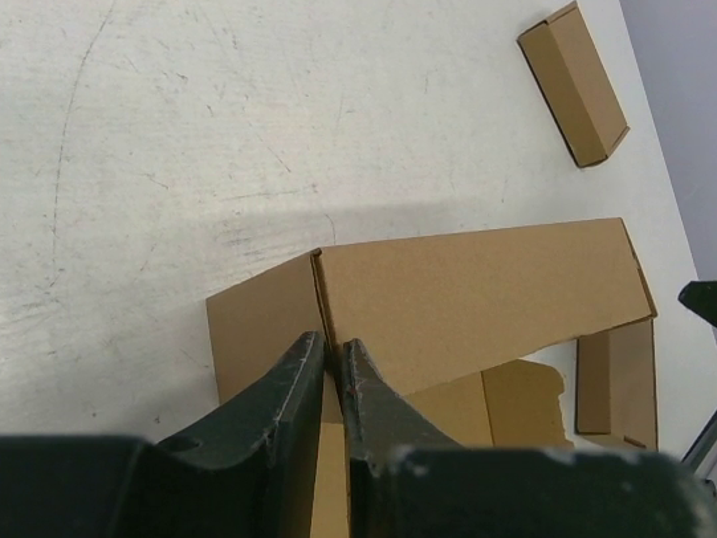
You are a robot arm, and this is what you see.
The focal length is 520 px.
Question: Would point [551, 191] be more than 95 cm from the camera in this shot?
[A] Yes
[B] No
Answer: [B]

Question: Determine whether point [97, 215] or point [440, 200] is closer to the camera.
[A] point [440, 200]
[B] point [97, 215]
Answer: [B]

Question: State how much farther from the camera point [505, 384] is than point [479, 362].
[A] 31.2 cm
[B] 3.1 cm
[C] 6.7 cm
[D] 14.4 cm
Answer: [D]

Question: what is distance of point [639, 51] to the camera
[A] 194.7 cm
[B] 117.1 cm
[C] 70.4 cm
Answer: [C]

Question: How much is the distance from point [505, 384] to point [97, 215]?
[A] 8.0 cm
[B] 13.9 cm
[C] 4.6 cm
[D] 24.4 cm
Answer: [D]

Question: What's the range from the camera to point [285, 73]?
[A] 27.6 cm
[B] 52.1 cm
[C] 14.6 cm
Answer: [A]

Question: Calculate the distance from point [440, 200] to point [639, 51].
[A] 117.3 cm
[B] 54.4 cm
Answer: [B]

